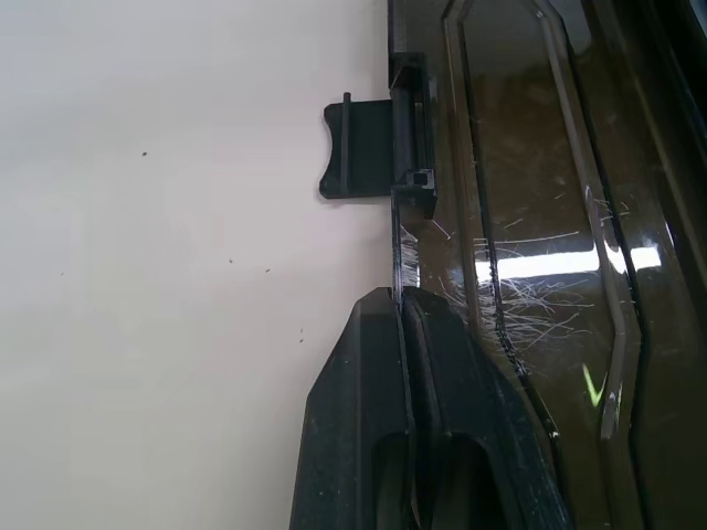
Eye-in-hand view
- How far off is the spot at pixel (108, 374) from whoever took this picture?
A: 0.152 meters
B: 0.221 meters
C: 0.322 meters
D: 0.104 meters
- D
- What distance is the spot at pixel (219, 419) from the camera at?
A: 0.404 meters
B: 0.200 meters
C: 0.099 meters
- C
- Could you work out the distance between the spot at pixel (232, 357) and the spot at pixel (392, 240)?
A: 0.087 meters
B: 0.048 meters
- B
